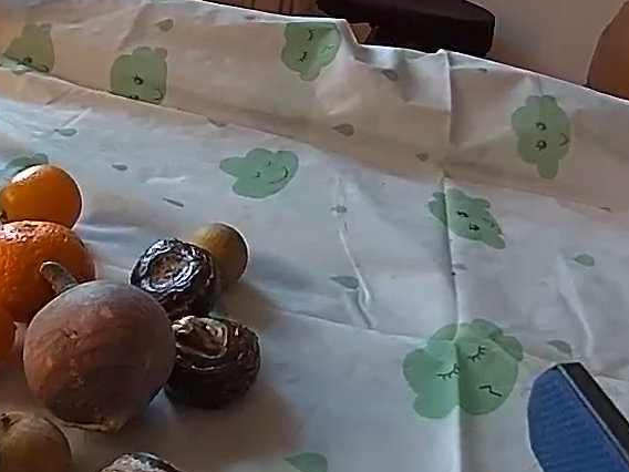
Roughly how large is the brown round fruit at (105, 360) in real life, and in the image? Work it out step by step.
Actual size ≈ 4.2 cm
Edge pixels: (49, 303), (148, 403)
Apparent size = √((148 - 49)² + (403 - 303)²) = 141 px
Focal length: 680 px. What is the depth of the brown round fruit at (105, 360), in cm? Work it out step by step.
Depth = focal length × actual size / apparent size = 680 × 4.2 / 141 = 20.3 cm
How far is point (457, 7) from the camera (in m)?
2.183
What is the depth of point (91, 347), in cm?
18.8
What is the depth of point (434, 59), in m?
0.489
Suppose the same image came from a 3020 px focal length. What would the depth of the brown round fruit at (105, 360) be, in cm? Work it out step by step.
Depth = focal length × actual size / apparent size = 3020 × 4.2 / 141 = 90.0 cm
